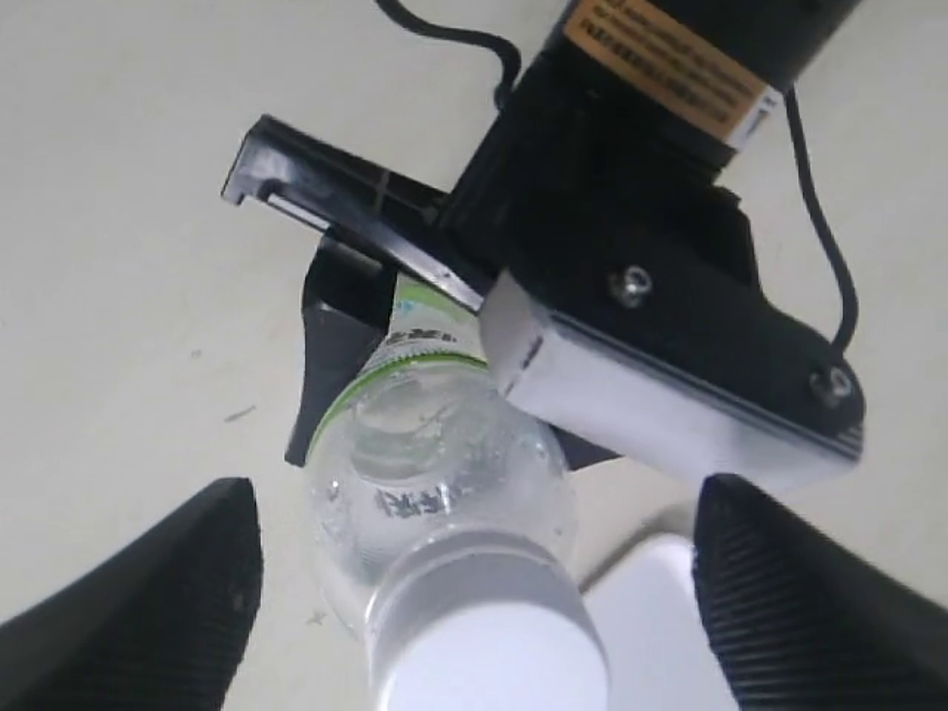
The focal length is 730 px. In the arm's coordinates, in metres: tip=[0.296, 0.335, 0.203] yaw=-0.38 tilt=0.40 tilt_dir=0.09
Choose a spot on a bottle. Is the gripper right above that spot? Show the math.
Bottle: pixel (442, 519)
Spot straight below the gripper: (417, 458)
Offset right in the image: about -0.001 m
Offset up in the image: about -0.007 m
Image right, in the arm's axes = (cos(yaw), sin(yaw)) = (cos(-0.38), sin(-0.38)) = (0.929, -0.371)
Image up, in the arm's axes = (-sin(yaw), cos(yaw)) = (0.371, 0.929)
Move = offset right * image right + offset up * image up = -0.001 * (0.929, -0.371) + (-0.007) * (0.371, 0.929) = (-0.004, -0.006) m
Goal = tip + move = (0.296, 0.335) + (-0.004, -0.006) = (0.292, 0.329) m
Distance to move = sqrt((-0.004)^2 + (-0.006)^2) = 0.007 m
Lined up (within 0.02 m)? 0.007 < 0.02, so yes
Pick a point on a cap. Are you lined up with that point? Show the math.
Cap: pixel (479, 625)
Spot straight below the gripper: (417, 458)
Offset right in the image: about -0.003 m
Offset up in the image: about -0.012 m
Image right, in the arm's axes = (cos(yaw), sin(yaw)) = (cos(-0.38), sin(-0.38)) = (0.929, -0.371)
Image up, in the arm's axes = (-sin(yaw), cos(yaw)) = (0.371, 0.929)
Move = offset right * image right + offset up * image up = -0.003 * (0.929, -0.371) + (-0.012) * (0.371, 0.929) = (-0.007, -0.010) m
Goal = tip + move = (0.296, 0.335) + (-0.007, -0.010) = (0.289, 0.325) m
Distance to move = sqrt((-0.007)^2 + (-0.010)^2) = 0.012 m
Lined up (within 0.02 m)? 0.012 < 0.02, so yes
